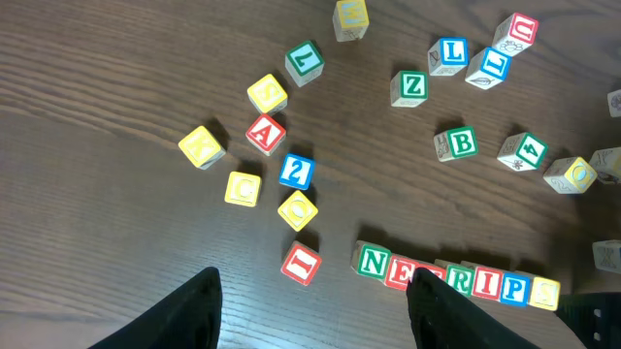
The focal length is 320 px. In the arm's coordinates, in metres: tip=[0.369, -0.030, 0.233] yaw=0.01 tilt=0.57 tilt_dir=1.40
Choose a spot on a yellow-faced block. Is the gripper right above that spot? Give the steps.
Yellow-faced block: at (298, 211)
Going straight down, the gripper lands at: (284, 229)
Offset right in the picture ≈ 0.012 m
Offset up in the picture ≈ 0.020 m
Picture right, in the arm's axes = (cos(yaw), sin(yaw)) = (cos(0.01), sin(0.01)) = (1.000, 0.010)
Picture up, in the arm's axes = (-sin(yaw), cos(yaw)) = (-0.010, 1.000)
Move = offset right · picture right + offset up · picture up = 0.012 · (1.000, 0.010) + 0.020 · (-0.010, 1.000) = (0.012, 0.020) m
Goal = tip + move = (0.369, -0.030) + (0.012, 0.020) = (0.381, -0.010) m
Length of the move = √(0.012² + 0.020²) = 0.023 m
Lined up (within 0.02 m)? 0.023 ≥ 0.02, so no
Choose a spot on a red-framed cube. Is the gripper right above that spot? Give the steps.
Red-framed cube: at (303, 261)
Going straight down, the gripper lands at: (284, 229)
Offset right in the picture ≈ 0.018 m
Offset up in the picture ≈ -0.027 m
Picture right, in the arm's axes = (cos(yaw), sin(yaw)) = (cos(0.01), sin(0.01)) = (1.000, 0.010)
Picture up, in the arm's axes = (-sin(yaw), cos(yaw)) = (-0.010, 1.000)
Move = offset right · picture right + offset up · picture up = 0.018 · (1.000, 0.010) + (-0.027) · (-0.010, 1.000) = (0.018, -0.027) m
Goal = tip + move = (0.369, -0.030) + (0.018, -0.027) = (0.387, -0.057) m
Length of the move = √(0.018² + (-0.027)²) = 0.032 m
Lined up (within 0.02 m)? 0.032 ≥ 0.02, so no
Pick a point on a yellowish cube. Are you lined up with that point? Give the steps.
Yellowish cube: at (266, 92)
Going straight down, the gripper lands at: (284, 229)
Offset right in the picture ≈ -0.022 m
Offset up in the picture ≈ 0.137 m
Picture right, in the arm's axes = (cos(yaw), sin(yaw)) = (cos(0.01), sin(0.01)) = (1.000, 0.010)
Picture up, in the arm's axes = (-sin(yaw), cos(yaw)) = (-0.010, 1.000)
Move = offset right · picture right + offset up · picture up = -0.022 · (1.000, 0.010) + 0.137 · (-0.010, 1.000) = (-0.023, 0.137) m
Goal = tip + move = (0.369, -0.030) + (-0.023, 0.137) = (0.346, 0.107) m
Length of the move = √((-0.023)² + 0.137²) = 0.139 m
Lined up (within 0.02 m)? 0.139 ≥ 0.02, so no
